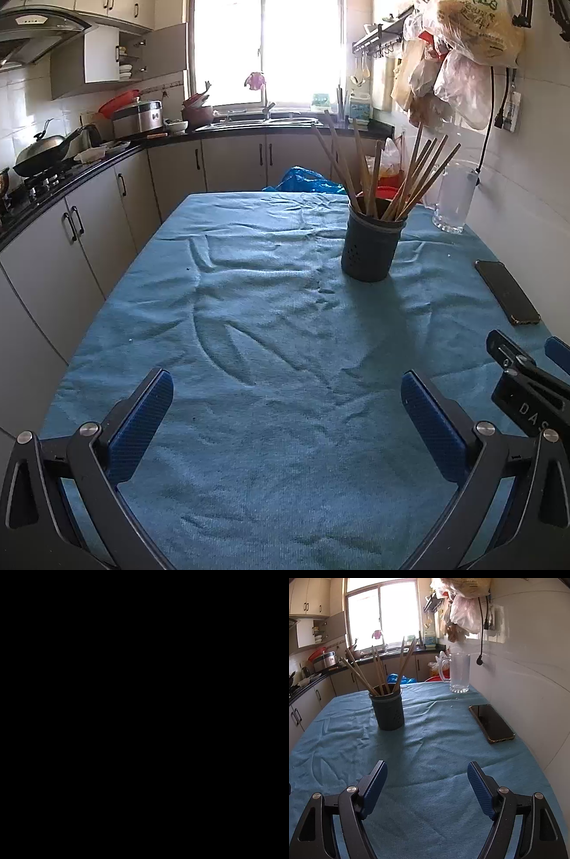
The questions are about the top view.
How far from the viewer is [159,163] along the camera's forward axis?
139.5cm

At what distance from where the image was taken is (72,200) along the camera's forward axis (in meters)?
0.795

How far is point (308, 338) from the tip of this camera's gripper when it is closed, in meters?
0.171

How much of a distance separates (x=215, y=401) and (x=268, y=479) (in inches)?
3.54

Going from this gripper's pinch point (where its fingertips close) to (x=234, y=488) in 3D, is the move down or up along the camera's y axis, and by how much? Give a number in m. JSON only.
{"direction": "down", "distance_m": 0.125}

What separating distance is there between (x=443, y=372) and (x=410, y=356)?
0.045 metres

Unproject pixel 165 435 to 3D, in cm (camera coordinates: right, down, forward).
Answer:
(-11.0, 13.6, 20.1)

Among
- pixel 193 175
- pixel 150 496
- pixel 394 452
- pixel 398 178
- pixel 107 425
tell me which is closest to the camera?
pixel 107 425

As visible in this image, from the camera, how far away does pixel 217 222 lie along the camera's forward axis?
20.25 inches

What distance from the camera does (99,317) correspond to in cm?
30.7

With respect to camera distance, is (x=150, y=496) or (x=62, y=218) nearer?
(x=150, y=496)

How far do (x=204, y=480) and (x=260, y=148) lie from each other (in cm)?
151.1

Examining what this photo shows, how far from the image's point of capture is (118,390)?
9.00 inches

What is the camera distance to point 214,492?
0.540 ft

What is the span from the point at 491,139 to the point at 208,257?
2.686 feet

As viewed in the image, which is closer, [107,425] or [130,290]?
[107,425]

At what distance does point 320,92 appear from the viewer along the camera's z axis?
1.590m

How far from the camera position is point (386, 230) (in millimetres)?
320

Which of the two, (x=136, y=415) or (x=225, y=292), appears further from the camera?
(x=225, y=292)

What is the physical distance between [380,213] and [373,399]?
0.869 feet

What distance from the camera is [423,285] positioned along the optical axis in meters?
0.374

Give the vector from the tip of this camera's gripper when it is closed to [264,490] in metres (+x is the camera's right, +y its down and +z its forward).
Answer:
(-0.018, 0.125, 0.040)

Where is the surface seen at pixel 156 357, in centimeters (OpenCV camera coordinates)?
(-14.4, 7.9, 26.9)

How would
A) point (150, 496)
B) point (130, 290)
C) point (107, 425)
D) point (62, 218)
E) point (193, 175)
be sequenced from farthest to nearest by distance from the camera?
point (193, 175)
point (62, 218)
point (130, 290)
point (150, 496)
point (107, 425)

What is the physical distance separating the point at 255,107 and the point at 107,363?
2042 mm

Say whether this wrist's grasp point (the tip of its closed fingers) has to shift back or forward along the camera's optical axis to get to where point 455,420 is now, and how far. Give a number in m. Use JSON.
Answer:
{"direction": "back", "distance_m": 0.062}

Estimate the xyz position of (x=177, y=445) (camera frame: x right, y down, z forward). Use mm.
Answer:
(-96, 142, 194)
